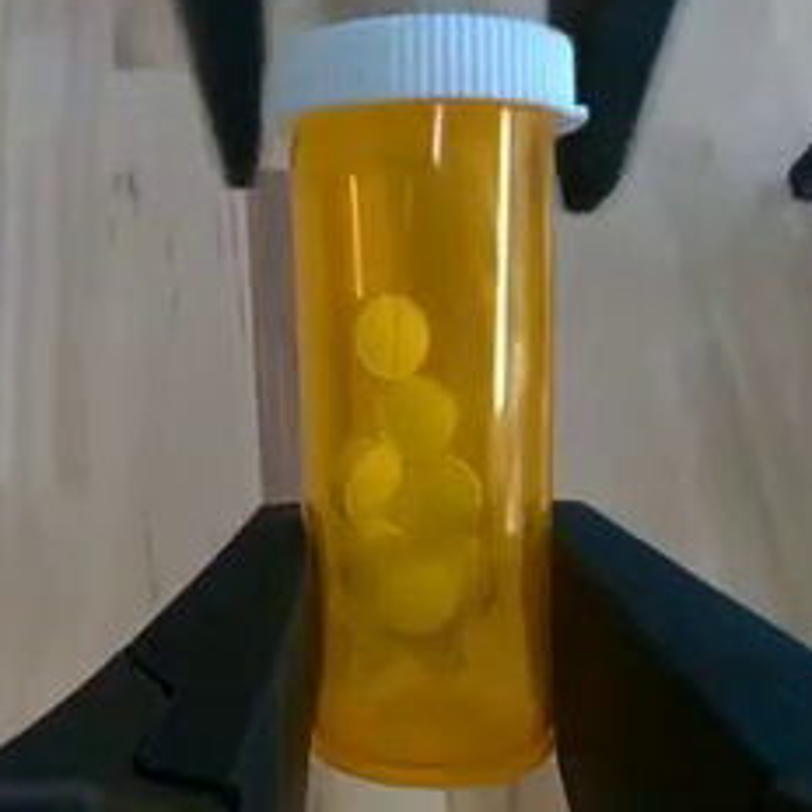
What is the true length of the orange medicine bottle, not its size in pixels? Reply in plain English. At full length, the orange medicine bottle measures close to 2.5 in.
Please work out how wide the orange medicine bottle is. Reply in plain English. The real-world width of the orange medicine bottle is close to 0.9 in.
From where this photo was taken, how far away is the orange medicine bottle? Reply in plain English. The orange medicine bottle lies at roughly 3.8 in from the camera.
